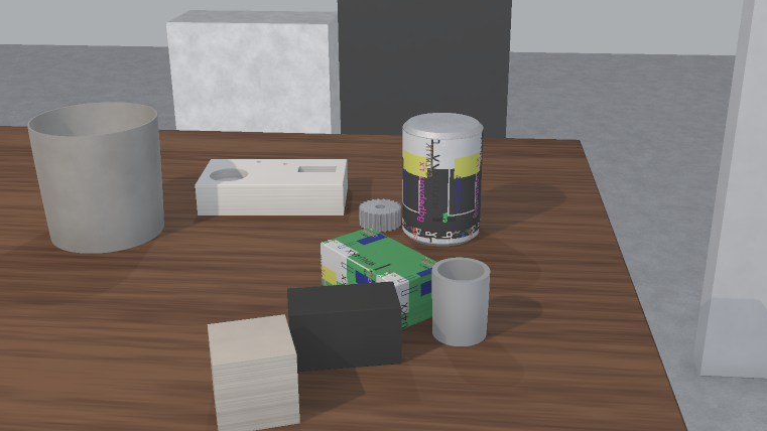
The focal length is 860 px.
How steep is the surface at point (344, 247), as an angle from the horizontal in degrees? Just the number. 0
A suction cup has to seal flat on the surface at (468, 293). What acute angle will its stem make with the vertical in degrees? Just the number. 89
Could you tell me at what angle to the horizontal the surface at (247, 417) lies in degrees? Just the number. 90
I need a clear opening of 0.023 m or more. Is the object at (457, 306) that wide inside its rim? Yes.
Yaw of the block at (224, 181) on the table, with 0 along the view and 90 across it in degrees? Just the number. 89
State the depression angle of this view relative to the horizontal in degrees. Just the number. 23
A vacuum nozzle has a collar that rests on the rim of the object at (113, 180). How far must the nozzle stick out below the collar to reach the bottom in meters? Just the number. 0.107
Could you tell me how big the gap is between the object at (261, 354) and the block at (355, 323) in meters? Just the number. 0.008
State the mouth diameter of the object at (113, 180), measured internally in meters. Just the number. 0.112
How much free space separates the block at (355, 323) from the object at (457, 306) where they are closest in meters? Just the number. 0.029
